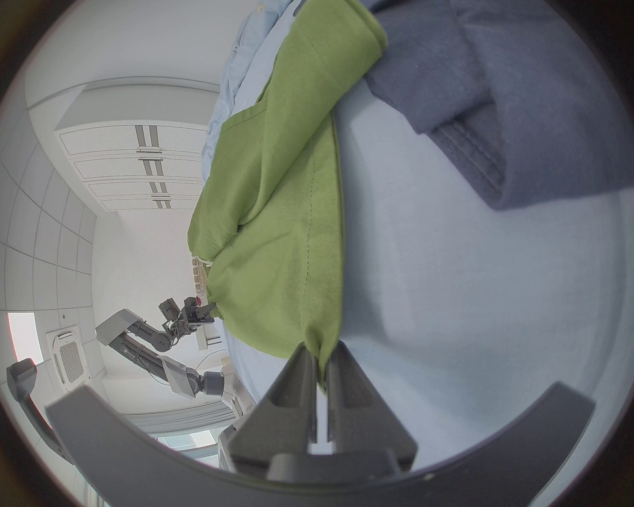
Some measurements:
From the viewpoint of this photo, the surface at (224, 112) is 48.8 centimeters away.
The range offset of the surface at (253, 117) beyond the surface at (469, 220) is 9.8 centimeters.
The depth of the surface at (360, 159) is 7.5 centimeters.
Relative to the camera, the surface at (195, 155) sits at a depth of 120.8 centimeters.
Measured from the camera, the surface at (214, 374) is 44.1 centimeters away.
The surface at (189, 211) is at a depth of 214.8 centimeters.
